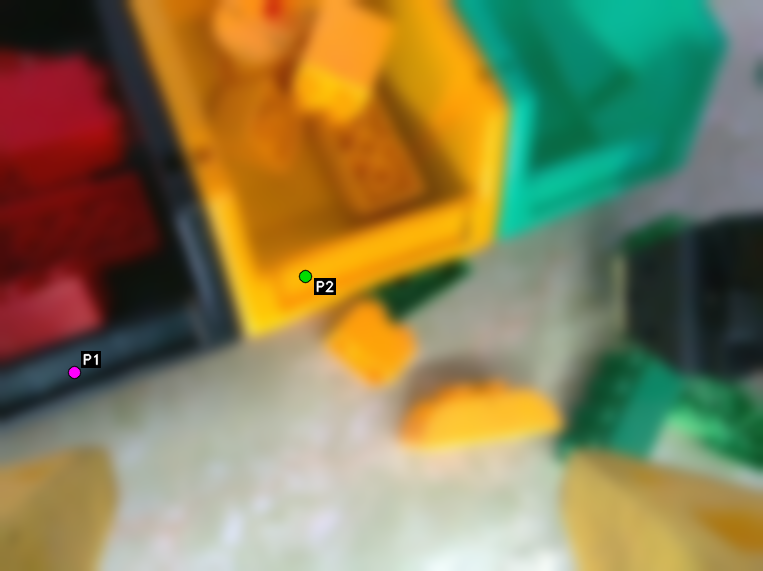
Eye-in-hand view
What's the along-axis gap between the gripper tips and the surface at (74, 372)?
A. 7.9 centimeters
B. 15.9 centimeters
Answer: A.
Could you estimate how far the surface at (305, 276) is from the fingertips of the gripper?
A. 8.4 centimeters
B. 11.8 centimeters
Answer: B.
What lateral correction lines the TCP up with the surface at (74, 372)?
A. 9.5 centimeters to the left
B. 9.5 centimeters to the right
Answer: A.
